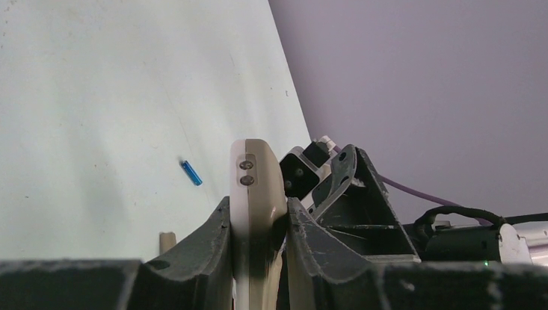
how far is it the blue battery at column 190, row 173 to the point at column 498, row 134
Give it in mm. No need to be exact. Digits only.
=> 655
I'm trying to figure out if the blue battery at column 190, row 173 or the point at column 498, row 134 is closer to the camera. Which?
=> blue battery at column 190, row 173
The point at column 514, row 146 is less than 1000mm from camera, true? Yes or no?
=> Yes
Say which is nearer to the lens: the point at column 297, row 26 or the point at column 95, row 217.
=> point at column 95, row 217
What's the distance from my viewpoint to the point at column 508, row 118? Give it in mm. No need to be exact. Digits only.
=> 690
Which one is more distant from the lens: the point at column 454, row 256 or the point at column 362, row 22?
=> point at column 362, row 22
